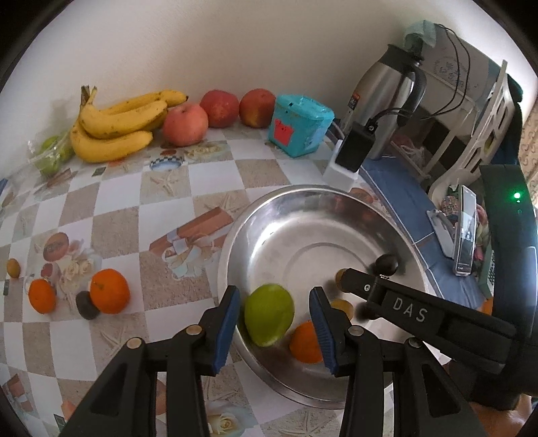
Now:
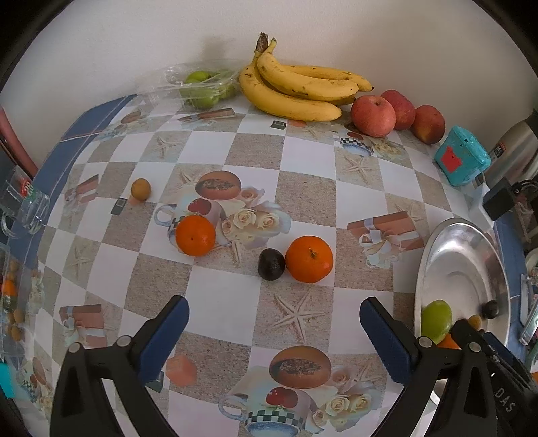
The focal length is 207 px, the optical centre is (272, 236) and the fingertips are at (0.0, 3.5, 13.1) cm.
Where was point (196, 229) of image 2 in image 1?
[37, 290]
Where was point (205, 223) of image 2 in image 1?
[43, 283]
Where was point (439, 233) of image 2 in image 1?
[250, 213]
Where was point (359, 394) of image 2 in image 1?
[216, 415]
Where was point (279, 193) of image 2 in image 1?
[93, 237]
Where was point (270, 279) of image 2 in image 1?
[91, 318]
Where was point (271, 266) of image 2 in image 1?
[87, 307]
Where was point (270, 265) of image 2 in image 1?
[86, 306]
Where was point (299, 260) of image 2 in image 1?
[94, 296]
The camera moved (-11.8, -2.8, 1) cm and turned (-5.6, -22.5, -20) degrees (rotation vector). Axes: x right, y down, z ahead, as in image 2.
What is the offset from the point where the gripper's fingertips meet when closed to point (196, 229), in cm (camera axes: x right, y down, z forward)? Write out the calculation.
Match in image 1: (37, 290)
Lens distortion: too large to triangulate
Estimated depth ≈ 16.7 cm
Right of the camera ≈ -6.5 cm
Down from the camera ≈ -0.6 cm
From the fingertips = (right, down, depth) - fingertips = (-6.5, -0.6, 16.7) - (0.0, 3.5, 13.1) = (-6.5, -4.1, 3.6) cm
Would closing now pinch that exact spot? no
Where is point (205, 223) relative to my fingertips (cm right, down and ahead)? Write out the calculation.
Match in image 1: (43, 283)
Lens distortion: too large to triangulate
Estimated depth ≈ 17.4 cm
Right of the camera ≈ -5.8 cm
Down from the camera ≈ -1.2 cm
From the fingertips = (right, down, depth) - fingertips = (-5.8, -1.2, 17.4) - (0.0, 3.5, 13.1) = (-5.8, -4.7, 4.3) cm
Would closing now pinch that exact spot? no
